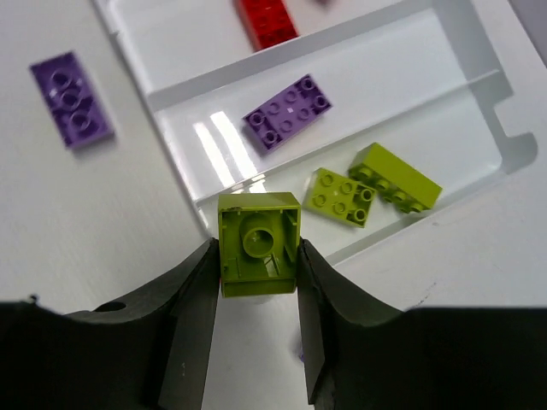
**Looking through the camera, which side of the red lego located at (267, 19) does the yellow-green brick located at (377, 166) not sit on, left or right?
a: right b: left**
b: left

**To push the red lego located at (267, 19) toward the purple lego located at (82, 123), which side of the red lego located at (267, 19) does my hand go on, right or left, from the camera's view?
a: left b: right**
b: right

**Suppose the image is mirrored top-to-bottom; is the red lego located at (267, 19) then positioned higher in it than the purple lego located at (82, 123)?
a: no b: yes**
a: no

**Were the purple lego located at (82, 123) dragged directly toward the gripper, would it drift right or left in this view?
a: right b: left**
a: right

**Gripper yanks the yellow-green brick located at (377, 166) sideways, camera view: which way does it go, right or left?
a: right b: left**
b: left

